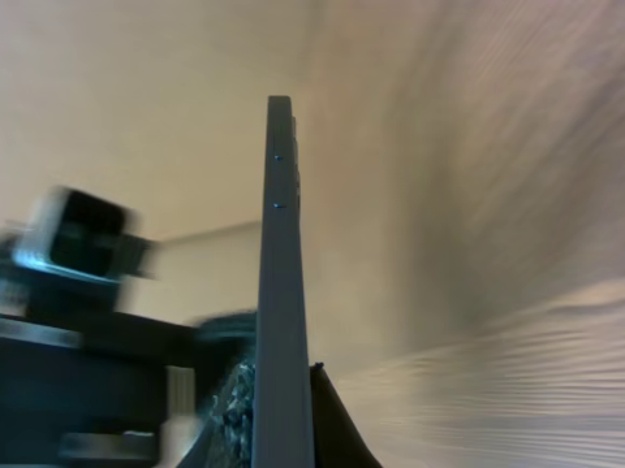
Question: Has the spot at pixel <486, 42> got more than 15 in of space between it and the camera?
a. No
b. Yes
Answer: a

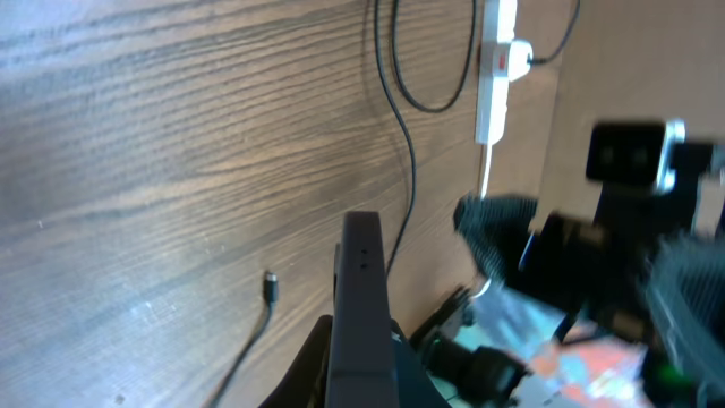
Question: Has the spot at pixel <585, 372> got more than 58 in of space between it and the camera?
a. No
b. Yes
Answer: a

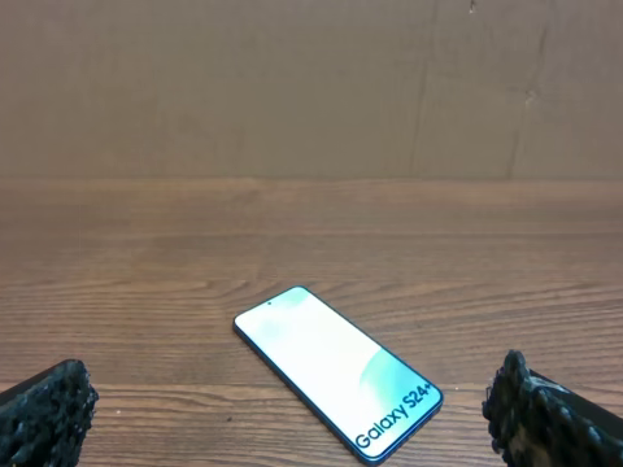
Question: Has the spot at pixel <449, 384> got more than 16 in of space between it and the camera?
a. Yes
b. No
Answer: b

